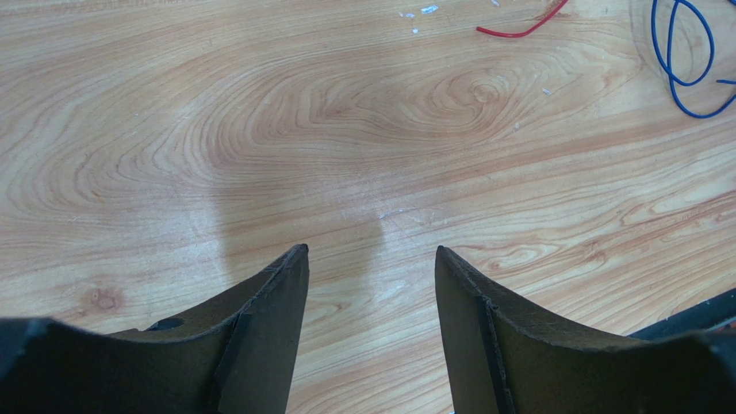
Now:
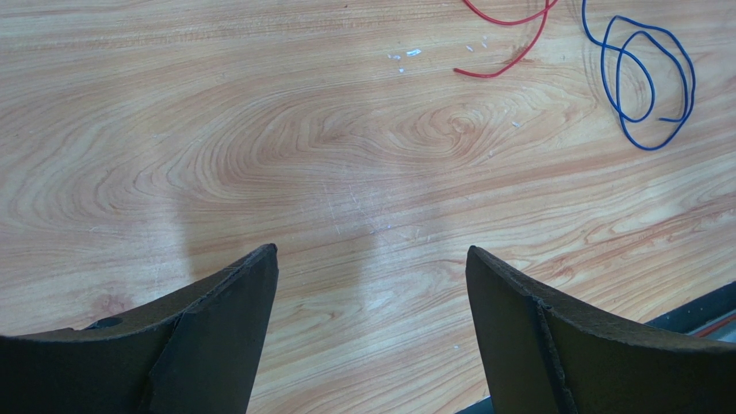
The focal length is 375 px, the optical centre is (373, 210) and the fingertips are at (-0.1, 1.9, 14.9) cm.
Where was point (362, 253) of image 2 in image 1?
[371, 240]
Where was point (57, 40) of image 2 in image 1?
[18, 5]
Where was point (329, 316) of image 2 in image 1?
[335, 308]
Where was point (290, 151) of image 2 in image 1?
[289, 128]
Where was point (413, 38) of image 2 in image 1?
out of view
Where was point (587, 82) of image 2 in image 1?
[633, 39]
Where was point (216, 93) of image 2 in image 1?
[203, 63]
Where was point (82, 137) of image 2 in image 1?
[55, 117]
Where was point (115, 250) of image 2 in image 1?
[102, 242]
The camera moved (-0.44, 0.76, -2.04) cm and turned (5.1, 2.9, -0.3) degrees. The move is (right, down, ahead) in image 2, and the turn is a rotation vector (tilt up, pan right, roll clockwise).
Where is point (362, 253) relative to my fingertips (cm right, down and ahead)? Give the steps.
Match in image 1: (371, 240)
Lens distortion: small
Without the rotation = (371, 240) rotated by (-5.1, -2.9, 0.3) degrees = (352, 274)
Parallax in y = 274 - 253 = 21 px
Pixels from centre = 274 - 210 = 64 px
Depth = (focal length * move down - pixels from centre * move ahead) / parallax = (375 * 0.76 - 64 * (-2.04)) / 21 = (285 - (-130.56)) / 21 = 415.56 / 21 = 19.8 cm
Right of the camera = (x - centre x) * depth / focal length = (362 - 373) * 19.8 / 375 = -0.6 cm
Down from the camera = (y - centre y) * depth / focal length = (253 - 210) * 19.8 / 375 = 2.3 cm
Offset = (right, down, depth) - fingertips = (-0.6, 2.3, 19.8) - (-0.1, 1.9, 14.9) = (-0.5, 0.4, 4.9) cm
Between the fingers? no
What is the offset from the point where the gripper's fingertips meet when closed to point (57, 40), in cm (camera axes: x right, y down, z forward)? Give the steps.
Match in image 1: (18, 5)
Lens distortion: small
Without the rotation = (18, 5) rotated by (-5.1, -2.9, 0.3) degrees = (-2, 36)
Parallax in x = -2 - 57 = -59 px
Pixels from centre = -2 - 373 = -375 px
Depth = (focal length * move right - pixels from centre * move ahead) / parallax = (375 * (-0.44) - (-375) * (-2.04)) / (-59) = (-165 - 765) / (-59) = -930 / (-59) = 15.8 cm
Right of the camera ≈ -13.5 cm
Down from the camera ≈ -7.3 cm
Offset = (right, down, depth) - fingertips = (-13.5, -7.3, 15.8) - (-0.1, 1.9, 14.9) = (-13.4, -9.2, 0.9) cm
Between the fingers? no
